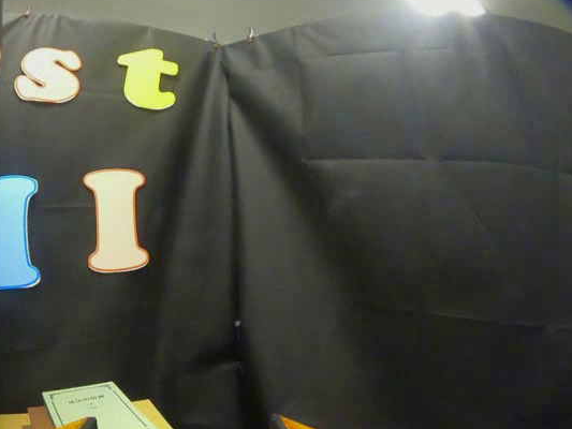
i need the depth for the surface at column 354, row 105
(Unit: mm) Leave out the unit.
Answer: 895
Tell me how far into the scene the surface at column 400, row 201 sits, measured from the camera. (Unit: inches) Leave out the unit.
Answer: 31.5
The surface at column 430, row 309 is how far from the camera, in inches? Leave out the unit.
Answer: 28.9
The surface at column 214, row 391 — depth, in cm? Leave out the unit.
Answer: 86.7
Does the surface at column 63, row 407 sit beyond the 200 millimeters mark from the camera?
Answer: yes
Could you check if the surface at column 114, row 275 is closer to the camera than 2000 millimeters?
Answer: yes
